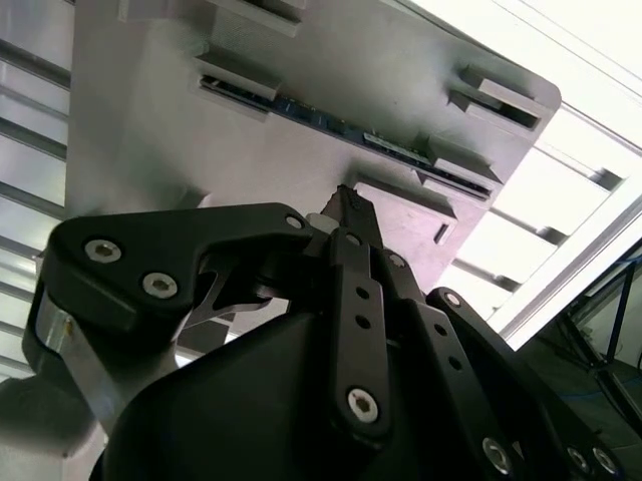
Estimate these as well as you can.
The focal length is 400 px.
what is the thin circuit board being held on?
it's held in raised holders on a flat grey plate.
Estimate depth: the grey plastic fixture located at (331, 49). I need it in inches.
6.8in
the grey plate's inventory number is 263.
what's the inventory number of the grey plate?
it's 263
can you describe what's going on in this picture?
a black robot gripper with jointed fingers reaches in over a flat grey plate that has several raised holders on it. a long thin circuit board sits in a pair of the holders. there are bright white panels to the right and a row of metal bars along the left.
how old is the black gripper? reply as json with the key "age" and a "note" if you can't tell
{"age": null, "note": "can't tell the gripper's age from the photo"}
